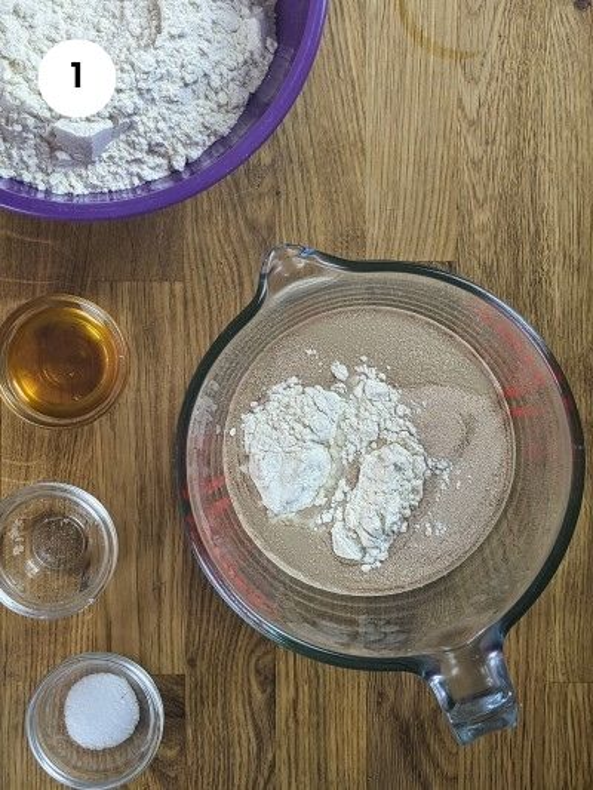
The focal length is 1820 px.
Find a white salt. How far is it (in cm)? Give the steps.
Position in the image: (101, 712)
Endpoints: (80, 744), (122, 678)
Size in pixels = sqrt((122 - 80)^2 + (744 - 678)^2) = 78 px
Real size ≈ 4.2 cm
Depth = focal length * real size / size in pixels = 1820 * 4.2 / 78 = 98.0 cm
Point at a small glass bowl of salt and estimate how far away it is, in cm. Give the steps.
Position in the image: (95, 721)
Endpoints: (45, 769), (146, 672)
Size in pixels = sqrt((146 - 45)^2 + (769 - 672)^2) = 140 px
Real size ≈ 7.5 cm
Depth = focal length * real size / size in pixels = 1820 * 7.5 / 140 = 97.5 cm
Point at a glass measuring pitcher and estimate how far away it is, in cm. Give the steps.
Position in the image: (439, 606)
Endpoints: (297, 246), (488, 731)
Size in pixels = sqrt((488 - 297)^2 + (731 - 246)^2) = 521 px
Real size ≈ 26.4 cm
Depth = focal length * real size / size in pixels = 1820 * 26.4 / 521 = 92.2 cm
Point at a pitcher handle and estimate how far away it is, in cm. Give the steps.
Position in the image: (473, 688)
Endpoints: (464, 645), (484, 734)
Size in pixels = sqrt((484 - 464)^2 + (734 - 645)^2) = 91 px
Real size ≈ 4.3 cm
Depth = focal length * real size / size in pixels = 1820 * 4.3 / 91 = 86.0 cm
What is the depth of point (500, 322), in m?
0.92
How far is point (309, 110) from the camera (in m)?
0.98
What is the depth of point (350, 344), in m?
0.94
